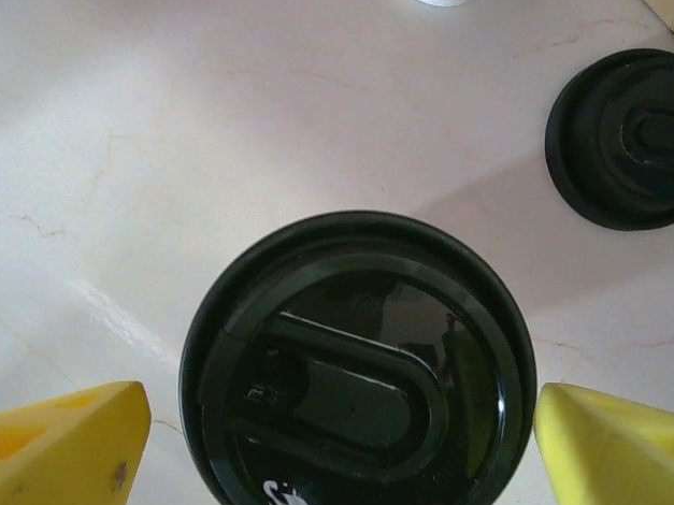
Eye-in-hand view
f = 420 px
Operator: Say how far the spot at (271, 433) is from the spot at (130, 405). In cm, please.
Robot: 3.0 centimeters
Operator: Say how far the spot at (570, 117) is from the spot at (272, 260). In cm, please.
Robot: 17.7 centimeters
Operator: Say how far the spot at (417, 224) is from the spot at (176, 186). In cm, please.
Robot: 14.8 centimeters
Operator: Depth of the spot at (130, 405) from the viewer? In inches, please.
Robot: 3.5 inches
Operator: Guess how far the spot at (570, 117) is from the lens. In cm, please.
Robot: 20.3 centimeters
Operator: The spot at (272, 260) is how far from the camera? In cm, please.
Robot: 10.2 centimeters
